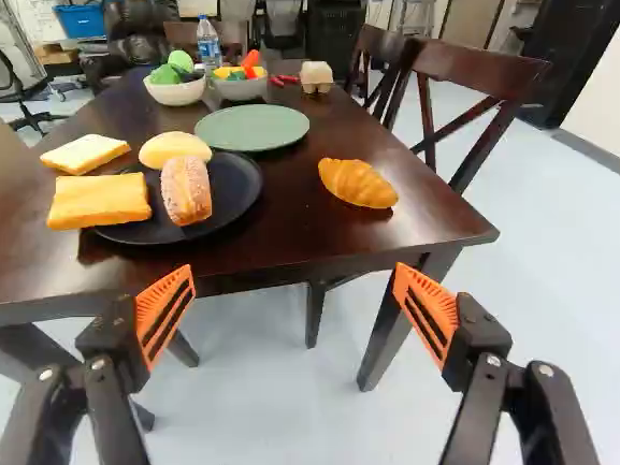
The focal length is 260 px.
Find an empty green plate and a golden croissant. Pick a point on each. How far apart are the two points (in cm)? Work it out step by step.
Empty green plate: pixel (254, 127), depth ≈ 56.6 cm
Golden croissant: pixel (360, 184), depth ≈ 36.5 cm
Offset in the image plane ≈ 23.9 cm
Depth offset = 56.6 - 36.5 = 20.1 cm
Straight-line distance = √(offset in the image plane² + depth offset²) = √(23.9² + 20.1²) = 31.2 cm
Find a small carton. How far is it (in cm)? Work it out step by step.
Pixel: (317, 75)
Edge pixels: (300, 78), (332, 75)
Apparent size = √((332 - 300)² + (78 - 75)²) = 32 px
Real size ≈ 9.5 cm
Distance from the camera = focal length × real size / apparent size = 260 × 9.5 / 32 = 77.2 cm
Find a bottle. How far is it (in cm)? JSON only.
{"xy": [208, 43], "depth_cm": 68.3}
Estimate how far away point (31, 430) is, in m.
0.08
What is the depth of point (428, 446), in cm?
68.7
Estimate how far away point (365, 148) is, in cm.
50.6
